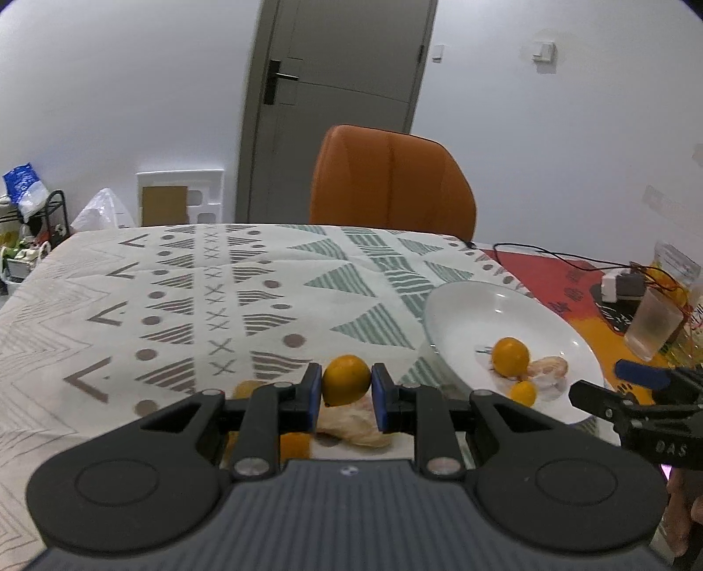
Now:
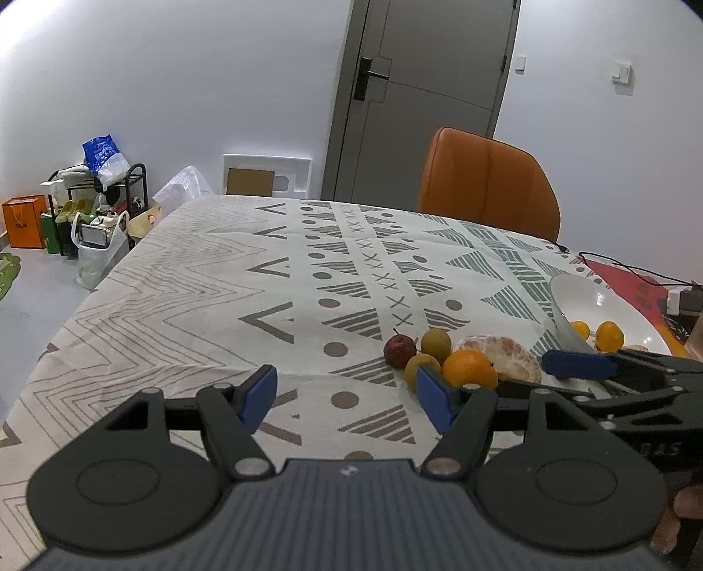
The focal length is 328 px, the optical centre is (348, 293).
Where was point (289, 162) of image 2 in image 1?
[202, 175]
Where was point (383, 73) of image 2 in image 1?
[293, 74]
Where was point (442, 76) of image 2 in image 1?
[355, 72]
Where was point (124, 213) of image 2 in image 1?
[45, 244]
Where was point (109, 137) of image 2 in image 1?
[28, 165]
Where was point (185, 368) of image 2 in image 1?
[19, 433]
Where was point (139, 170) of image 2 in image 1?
[58, 197]
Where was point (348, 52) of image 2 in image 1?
[256, 57]
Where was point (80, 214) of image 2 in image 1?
[5, 248]
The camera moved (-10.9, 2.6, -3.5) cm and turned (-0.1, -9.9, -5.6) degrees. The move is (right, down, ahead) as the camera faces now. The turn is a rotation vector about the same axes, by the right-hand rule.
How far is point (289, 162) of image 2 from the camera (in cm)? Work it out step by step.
Same point in image 1: (202, 175)
Lens distortion: too large to triangulate
Depth by eye ≈ 156.8 cm
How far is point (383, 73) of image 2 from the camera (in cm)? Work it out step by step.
Same point in image 1: (293, 74)
Lens distortion: too large to triangulate
Depth by eye ≈ 136.8 cm
